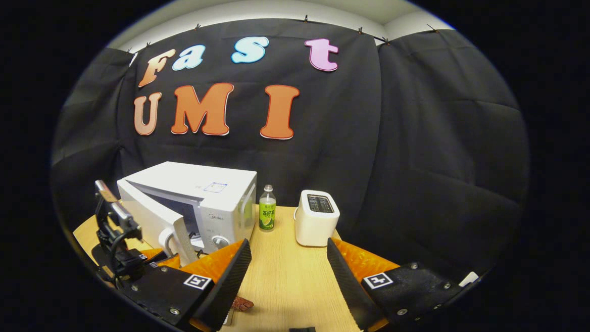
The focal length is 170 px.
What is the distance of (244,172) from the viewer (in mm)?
549

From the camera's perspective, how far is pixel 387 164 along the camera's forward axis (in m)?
0.714

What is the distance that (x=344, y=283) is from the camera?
0.081 metres

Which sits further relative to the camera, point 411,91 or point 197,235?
point 411,91

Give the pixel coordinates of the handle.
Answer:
[165, 239]

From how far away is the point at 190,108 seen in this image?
0.666 m

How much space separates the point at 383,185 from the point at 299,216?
18.59 inches

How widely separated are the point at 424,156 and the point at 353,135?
0.366 metres

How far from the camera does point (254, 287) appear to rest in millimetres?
295

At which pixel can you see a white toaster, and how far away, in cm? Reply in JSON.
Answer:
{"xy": [317, 216], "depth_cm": 46.4}

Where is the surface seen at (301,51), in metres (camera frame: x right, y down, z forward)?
(0.041, -0.671, 0.631)

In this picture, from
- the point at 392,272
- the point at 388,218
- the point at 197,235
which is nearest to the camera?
the point at 392,272

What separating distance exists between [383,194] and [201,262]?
2.692 feet

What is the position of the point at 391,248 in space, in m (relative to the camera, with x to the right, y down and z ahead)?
(0.481, 0.451, 0.586)

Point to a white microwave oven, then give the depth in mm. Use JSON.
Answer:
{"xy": [216, 196], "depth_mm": 333}

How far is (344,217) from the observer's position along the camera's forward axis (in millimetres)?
849

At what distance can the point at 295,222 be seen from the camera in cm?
63.1

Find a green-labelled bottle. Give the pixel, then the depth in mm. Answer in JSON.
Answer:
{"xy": [266, 215], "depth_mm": 546}

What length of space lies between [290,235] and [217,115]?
0.692 meters

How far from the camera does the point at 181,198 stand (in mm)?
316
